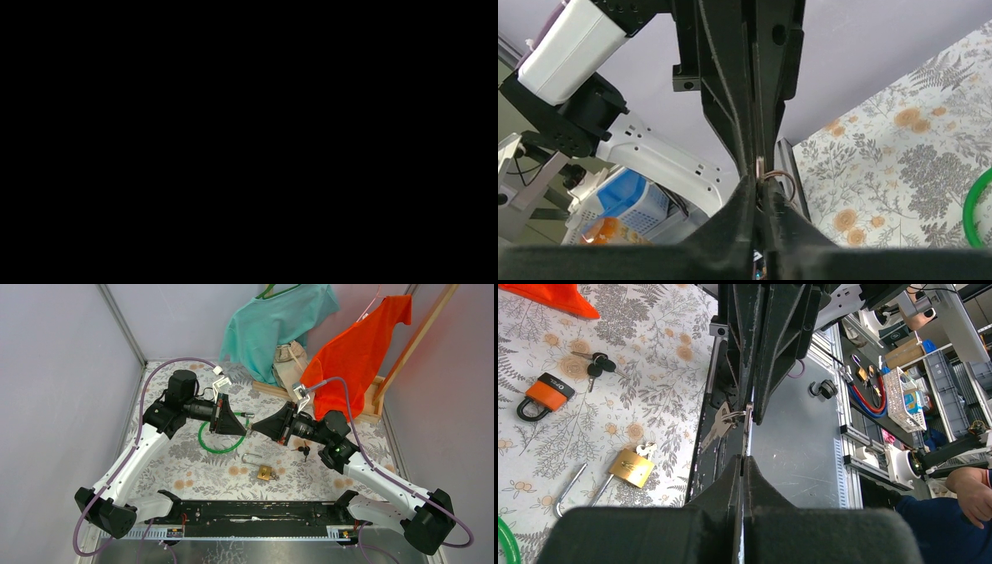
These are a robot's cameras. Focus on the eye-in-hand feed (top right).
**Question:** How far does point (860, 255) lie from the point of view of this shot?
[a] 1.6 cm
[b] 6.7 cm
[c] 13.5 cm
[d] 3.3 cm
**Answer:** [d]

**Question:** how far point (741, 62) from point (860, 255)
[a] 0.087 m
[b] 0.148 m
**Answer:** [b]

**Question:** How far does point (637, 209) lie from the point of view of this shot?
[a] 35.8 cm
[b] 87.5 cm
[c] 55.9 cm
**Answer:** [b]

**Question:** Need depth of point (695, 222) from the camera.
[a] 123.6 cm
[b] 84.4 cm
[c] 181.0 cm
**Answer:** [b]

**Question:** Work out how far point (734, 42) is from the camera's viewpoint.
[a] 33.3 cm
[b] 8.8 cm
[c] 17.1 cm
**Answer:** [c]

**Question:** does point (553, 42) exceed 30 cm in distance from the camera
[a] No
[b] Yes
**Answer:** [b]

